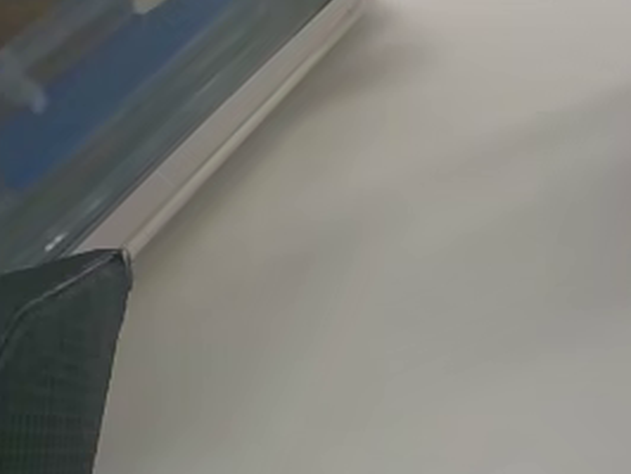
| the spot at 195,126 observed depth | 31.4 centimetres |
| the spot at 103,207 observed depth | 28.5 centimetres |
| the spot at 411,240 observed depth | 34.2 centimetres |
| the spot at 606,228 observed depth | 34.9 centimetres |
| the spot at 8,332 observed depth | 7.4 centimetres |
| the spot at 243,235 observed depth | 33.7 centimetres |
